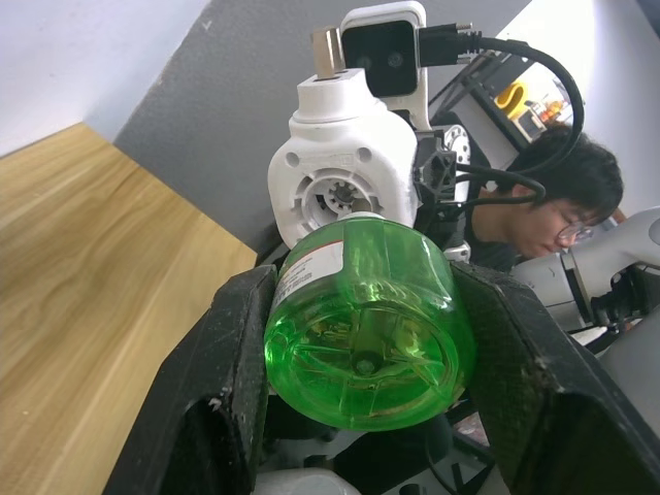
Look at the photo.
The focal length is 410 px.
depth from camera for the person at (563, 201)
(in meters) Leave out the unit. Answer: 0.800
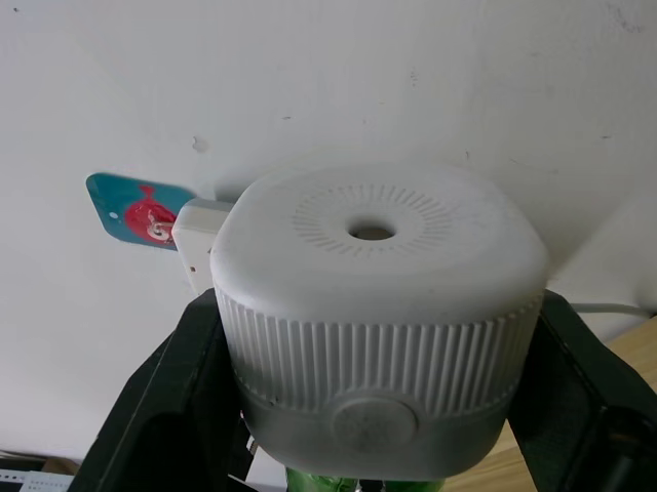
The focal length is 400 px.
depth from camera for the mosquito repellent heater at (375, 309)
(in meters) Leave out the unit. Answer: 0.058
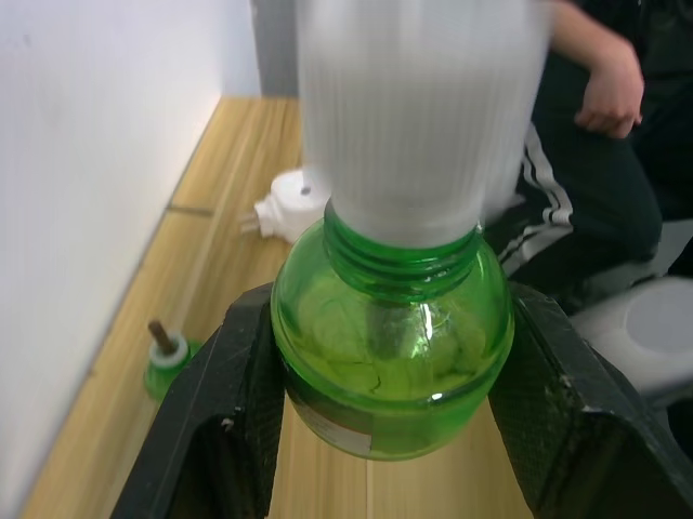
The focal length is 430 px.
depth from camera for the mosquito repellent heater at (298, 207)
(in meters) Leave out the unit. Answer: 0.347
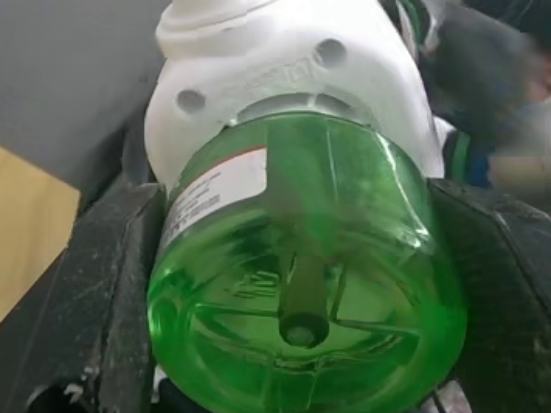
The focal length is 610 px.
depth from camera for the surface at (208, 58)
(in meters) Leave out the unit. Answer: 0.120
